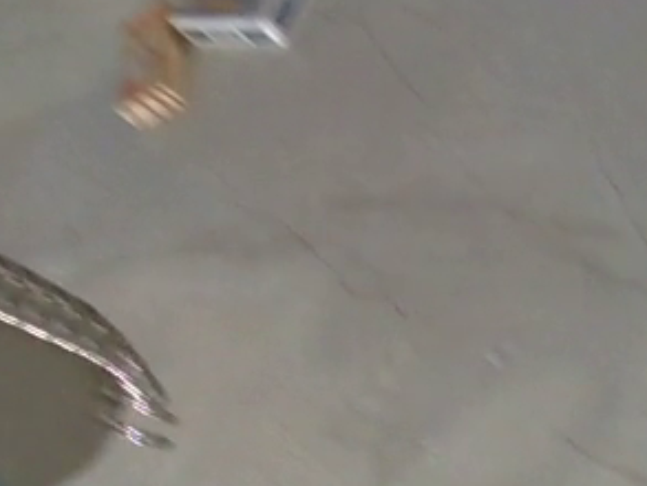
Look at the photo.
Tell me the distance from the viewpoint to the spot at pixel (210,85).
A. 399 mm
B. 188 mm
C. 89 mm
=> A.
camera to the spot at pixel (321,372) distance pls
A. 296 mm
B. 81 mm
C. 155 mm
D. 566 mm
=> A.
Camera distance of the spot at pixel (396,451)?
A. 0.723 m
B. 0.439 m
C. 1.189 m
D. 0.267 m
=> D.
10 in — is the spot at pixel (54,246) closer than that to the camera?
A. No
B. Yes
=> A.
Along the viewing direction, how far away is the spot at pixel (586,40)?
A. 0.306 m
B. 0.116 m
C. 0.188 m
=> A.
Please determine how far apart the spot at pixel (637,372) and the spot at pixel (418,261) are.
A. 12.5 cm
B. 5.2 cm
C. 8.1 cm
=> C.
